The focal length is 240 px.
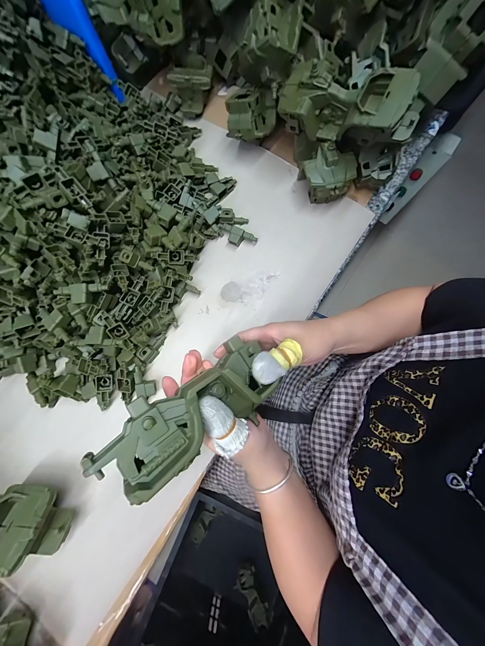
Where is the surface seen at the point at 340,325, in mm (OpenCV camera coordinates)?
(117, 4, 281)

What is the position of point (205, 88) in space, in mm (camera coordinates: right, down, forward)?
(-66, -415, 416)

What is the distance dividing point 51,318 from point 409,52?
698mm

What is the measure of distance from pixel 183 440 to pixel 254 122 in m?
0.45

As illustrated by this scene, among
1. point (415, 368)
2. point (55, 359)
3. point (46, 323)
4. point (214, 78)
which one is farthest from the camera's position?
point (214, 78)

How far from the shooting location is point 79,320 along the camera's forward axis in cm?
30.7

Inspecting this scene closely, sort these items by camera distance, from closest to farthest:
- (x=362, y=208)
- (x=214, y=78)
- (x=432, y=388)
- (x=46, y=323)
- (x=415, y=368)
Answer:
(x=432, y=388) → (x=415, y=368) → (x=46, y=323) → (x=362, y=208) → (x=214, y=78)

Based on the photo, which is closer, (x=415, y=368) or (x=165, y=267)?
(x=415, y=368)

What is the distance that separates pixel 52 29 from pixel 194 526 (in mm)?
1317

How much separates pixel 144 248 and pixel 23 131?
22.4 centimetres

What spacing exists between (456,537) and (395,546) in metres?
0.04

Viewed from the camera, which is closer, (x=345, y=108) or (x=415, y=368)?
(x=415, y=368)

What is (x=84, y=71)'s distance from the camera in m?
0.39

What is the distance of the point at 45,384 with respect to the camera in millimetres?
306

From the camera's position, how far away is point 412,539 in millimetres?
175

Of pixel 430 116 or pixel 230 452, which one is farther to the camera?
pixel 430 116

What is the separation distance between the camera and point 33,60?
0.35 m

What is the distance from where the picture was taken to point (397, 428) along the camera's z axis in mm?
228

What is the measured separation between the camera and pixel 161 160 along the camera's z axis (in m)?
0.38

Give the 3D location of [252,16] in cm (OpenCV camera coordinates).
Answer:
(1.2, -38.2, 29.3)

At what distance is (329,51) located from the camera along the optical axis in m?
0.34

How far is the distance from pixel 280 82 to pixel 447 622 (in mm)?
568

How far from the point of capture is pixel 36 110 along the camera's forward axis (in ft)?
1.10
